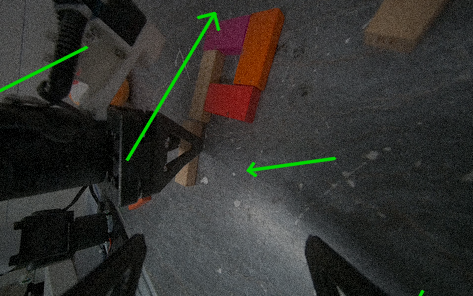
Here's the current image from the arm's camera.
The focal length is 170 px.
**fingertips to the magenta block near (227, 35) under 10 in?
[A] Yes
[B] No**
A

